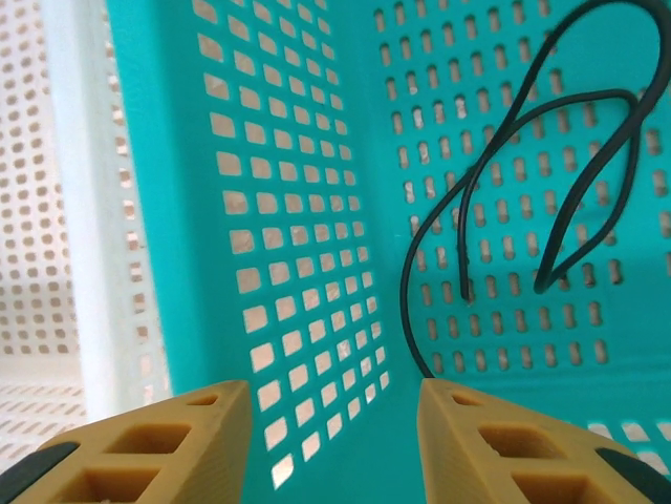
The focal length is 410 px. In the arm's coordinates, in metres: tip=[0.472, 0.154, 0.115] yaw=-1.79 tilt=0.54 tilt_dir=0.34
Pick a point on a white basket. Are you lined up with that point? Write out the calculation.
White basket: pixel (64, 114)
Spot straight below the gripper: (399, 323)
Gap right in the picture ≈ -0.071 m
Gap up in the picture ≈ 0.068 m
Picture right, in the arm's axes = (cos(yaw), sin(yaw)) = (cos(-1.79), sin(-1.79)) = (-0.217, -0.976)
Picture up, in the arm's axes = (-sin(yaw), cos(yaw)) = (0.976, -0.217)
Move = gap right × picture right + gap up × picture up = -0.071 × (-0.217, -0.976) + 0.068 × (0.976, -0.217) = (0.082, 0.055) m
Goal = tip + move = (0.472, 0.154) + (0.082, 0.055) = (0.554, 0.209) m
Length of the move = √(0.082² + 0.055²) = 0.099 m
Lined up (within 0.02 m)? 0.099 ≥ 0.02, so no
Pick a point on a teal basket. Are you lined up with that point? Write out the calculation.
Teal basket: pixel (301, 128)
Spot straight below the gripper: (399, 323)
Gap right in the picture ≈ -0.028 m
Gap up in the picture ≈ 0.076 m
Picture right, in the arm's axes = (cos(yaw), sin(yaw)) = (cos(-1.79), sin(-1.79)) = (-0.217, -0.976)
Picture up, in the arm's axes = (-sin(yaw), cos(yaw)) = (0.976, -0.217)
Move = gap right × picture right + gap up × picture up = -0.028 × (-0.217, -0.976) + 0.076 × (0.976, -0.217) = (0.080, 0.011) m
Goal = tip + move = (0.472, 0.154) + (0.080, 0.011) = (0.552, 0.165) m
Length of the move = √(0.080² + 0.011²) = 0.081 m
Lined up (within 0.02 m)? 0.081 ≥ 0.02, so no
